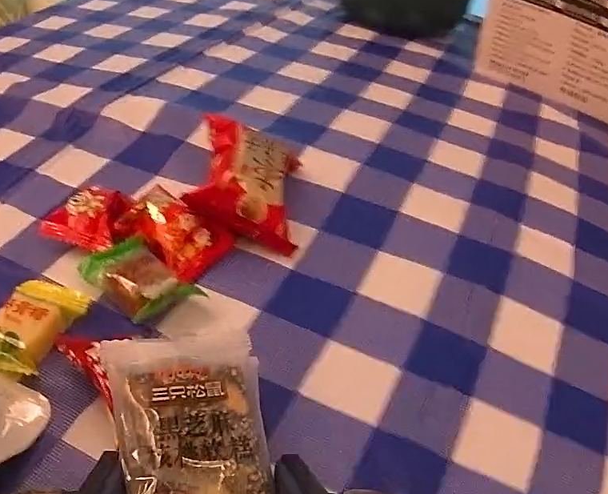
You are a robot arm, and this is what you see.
What's farther from the viewpoint: the white box at (586, 10) or the spot at pixel (408, 251)? the white box at (586, 10)
Is the spot at pixel (36, 301) nearer than 15 cm to the camera or not? Reply YES or NO. NO
Let me know the depth of the spot at pixel (158, 321). (in centimetres) 21.2 cm
I'd like the distance from the camera to the spot at pixel (70, 359). (in centimetres) 19.1 cm
From where this photo was taken, how far away is the spot at pixel (438, 467)? (in centimetres) 17.7 cm
Depth estimate for the spot at pixel (348, 276), please. (in centimetres) 23.9 cm
